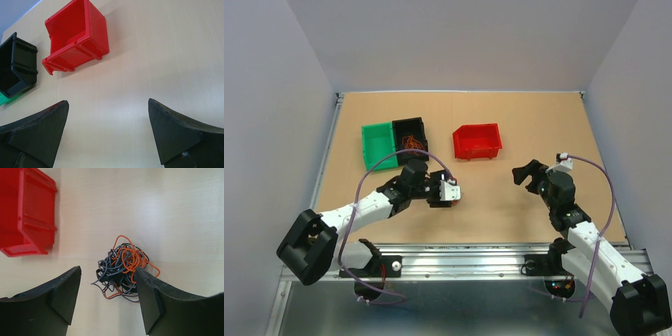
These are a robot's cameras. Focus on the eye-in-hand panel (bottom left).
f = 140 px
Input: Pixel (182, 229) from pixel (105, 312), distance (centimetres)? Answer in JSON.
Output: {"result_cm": 18.4}
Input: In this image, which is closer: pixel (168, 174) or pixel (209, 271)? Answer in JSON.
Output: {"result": "pixel (209, 271)"}
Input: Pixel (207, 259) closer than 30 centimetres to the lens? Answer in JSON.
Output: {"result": true}
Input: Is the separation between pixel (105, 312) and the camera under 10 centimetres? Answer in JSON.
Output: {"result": false}
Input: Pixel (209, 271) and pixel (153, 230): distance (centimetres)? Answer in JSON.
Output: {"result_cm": 9.5}
